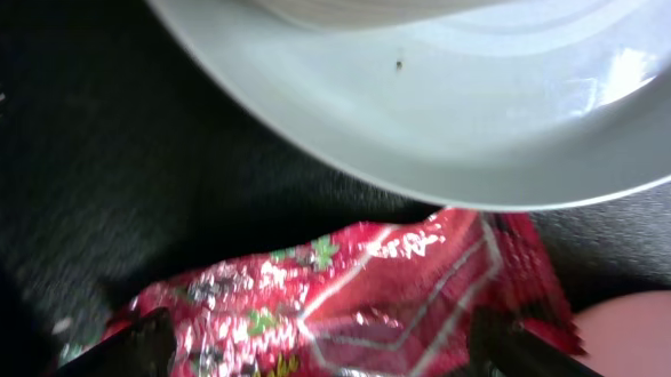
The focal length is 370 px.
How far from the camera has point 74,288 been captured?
0.10 m

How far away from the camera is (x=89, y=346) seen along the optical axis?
4.23 inches

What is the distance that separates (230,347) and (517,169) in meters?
0.09

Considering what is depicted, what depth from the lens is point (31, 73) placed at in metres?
0.09

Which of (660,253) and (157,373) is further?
(660,253)

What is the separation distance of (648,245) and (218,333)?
13.3cm

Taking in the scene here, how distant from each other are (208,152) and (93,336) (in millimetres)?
66

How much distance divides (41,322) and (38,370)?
0.01 m

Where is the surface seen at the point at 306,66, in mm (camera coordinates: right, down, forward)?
(-7, -30, 93)

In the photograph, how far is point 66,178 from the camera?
9.7 cm

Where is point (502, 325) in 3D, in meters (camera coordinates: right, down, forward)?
(0.036, 0.030, 0.080)

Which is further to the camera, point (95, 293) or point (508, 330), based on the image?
point (95, 293)

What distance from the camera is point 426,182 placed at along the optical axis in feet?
0.29

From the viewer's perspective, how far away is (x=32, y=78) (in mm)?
91

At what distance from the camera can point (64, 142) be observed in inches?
3.75

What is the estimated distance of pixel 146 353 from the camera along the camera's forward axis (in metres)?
0.08

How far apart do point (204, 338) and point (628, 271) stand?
131 millimetres

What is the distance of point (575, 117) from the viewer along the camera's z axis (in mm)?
101

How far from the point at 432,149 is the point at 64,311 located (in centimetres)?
11.4

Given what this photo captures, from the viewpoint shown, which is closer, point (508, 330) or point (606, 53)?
point (508, 330)

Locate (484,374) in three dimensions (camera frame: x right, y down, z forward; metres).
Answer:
(0.035, 0.044, 0.087)
